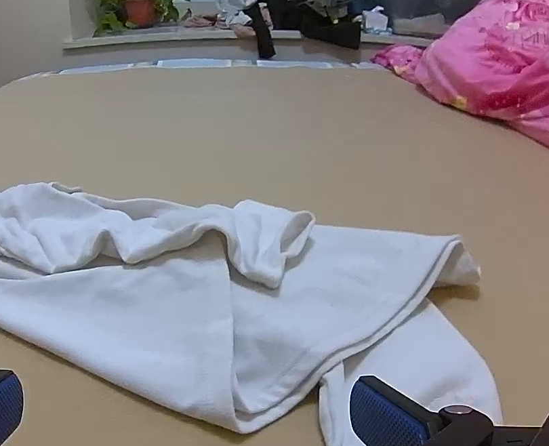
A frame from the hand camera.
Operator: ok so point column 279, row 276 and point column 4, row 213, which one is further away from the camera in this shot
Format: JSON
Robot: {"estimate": "point column 4, row 213"}
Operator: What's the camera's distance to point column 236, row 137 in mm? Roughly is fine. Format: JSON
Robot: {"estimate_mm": 827}
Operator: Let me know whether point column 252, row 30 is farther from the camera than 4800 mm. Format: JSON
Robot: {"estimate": false}
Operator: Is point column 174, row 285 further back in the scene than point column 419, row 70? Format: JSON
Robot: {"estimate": false}
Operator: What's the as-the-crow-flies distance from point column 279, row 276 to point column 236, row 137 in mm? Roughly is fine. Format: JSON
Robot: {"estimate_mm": 501}
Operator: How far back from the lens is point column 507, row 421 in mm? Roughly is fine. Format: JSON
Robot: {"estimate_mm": 306}
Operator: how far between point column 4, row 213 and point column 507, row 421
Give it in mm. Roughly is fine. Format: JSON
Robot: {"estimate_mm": 512}
